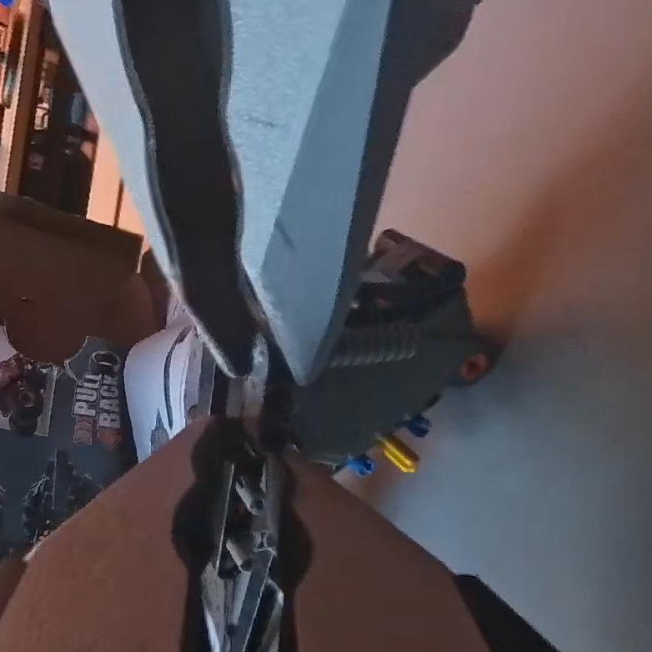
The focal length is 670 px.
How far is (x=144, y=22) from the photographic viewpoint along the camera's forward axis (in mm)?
110

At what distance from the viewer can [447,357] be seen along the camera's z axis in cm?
15.2

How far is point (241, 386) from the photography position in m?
0.137

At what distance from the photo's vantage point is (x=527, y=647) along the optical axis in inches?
3.07
